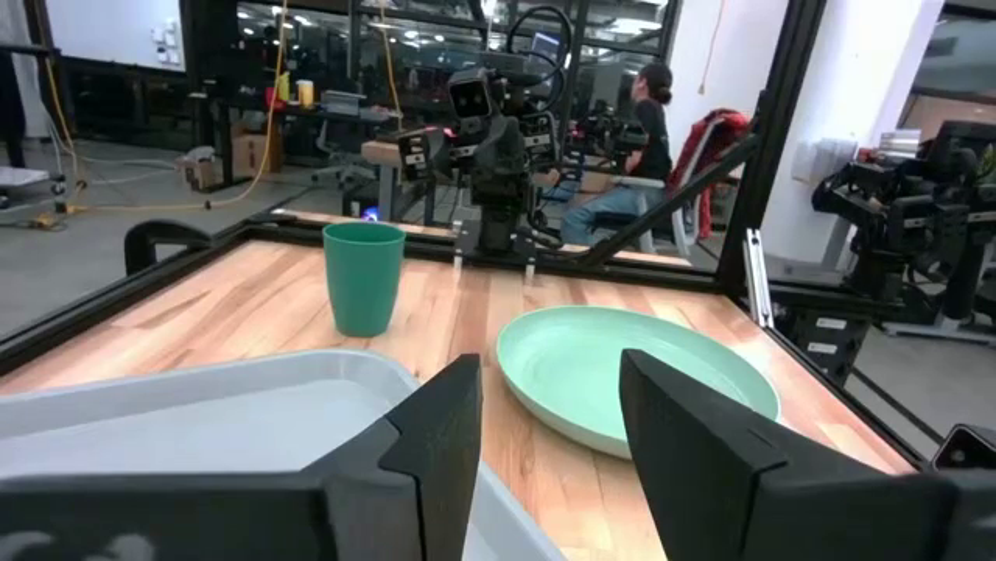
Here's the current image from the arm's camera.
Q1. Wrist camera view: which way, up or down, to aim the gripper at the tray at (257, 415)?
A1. down

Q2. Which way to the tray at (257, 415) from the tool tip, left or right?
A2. left

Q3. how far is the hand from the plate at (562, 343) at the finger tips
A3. ~0.422m

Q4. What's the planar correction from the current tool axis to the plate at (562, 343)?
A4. 0.051m to the right / 0.181m down

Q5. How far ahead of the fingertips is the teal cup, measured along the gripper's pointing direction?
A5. ~0.348m

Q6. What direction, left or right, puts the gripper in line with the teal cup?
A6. left

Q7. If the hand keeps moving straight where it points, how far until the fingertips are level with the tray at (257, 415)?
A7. ~0.218m

